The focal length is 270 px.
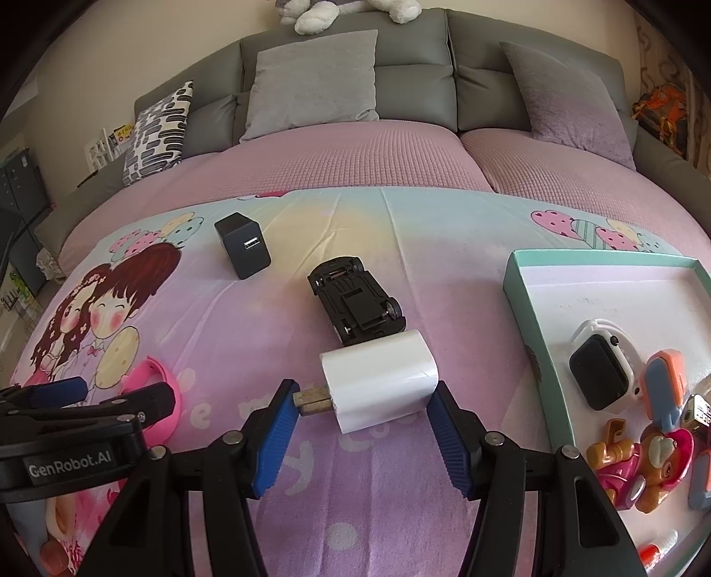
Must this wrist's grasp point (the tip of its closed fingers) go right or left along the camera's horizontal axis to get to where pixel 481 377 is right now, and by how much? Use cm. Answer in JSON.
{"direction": "right", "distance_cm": 6.3}

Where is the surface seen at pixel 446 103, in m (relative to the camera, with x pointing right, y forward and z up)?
(0.267, 0.629, 0.652)

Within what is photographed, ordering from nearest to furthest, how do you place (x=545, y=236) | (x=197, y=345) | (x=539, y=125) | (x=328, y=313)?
(x=328, y=313) → (x=197, y=345) → (x=545, y=236) → (x=539, y=125)

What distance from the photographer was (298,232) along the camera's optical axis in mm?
237

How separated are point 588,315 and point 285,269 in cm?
22.9

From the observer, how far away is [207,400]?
140 mm

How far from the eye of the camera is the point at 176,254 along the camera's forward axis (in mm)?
247

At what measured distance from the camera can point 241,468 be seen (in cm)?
6.4

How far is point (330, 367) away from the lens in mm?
103

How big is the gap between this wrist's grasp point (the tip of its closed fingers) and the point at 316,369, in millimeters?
32

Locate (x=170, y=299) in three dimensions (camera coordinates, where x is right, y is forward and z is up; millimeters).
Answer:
(-168, 199, 13)

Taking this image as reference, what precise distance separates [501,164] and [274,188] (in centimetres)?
39.5

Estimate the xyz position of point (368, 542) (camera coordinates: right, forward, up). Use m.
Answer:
(0.003, 0.086, -0.098)

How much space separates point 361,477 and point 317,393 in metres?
0.05

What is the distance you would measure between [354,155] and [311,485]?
1.423 ft

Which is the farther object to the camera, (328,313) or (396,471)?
(328,313)

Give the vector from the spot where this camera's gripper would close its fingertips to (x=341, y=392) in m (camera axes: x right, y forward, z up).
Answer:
(-0.008, -0.032, 0.008)

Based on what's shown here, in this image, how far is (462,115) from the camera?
2.116 feet

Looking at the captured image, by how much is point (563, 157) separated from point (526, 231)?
1.330 feet

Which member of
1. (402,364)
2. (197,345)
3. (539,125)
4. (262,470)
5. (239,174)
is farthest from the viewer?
(539,125)

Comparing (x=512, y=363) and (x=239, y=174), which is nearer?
(x=512, y=363)

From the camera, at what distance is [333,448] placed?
11.9cm

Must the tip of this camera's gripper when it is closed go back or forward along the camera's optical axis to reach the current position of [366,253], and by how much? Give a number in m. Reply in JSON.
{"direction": "forward", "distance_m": 0.076}

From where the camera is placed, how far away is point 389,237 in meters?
0.22

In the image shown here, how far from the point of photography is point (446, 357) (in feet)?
0.47

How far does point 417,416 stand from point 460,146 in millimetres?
591
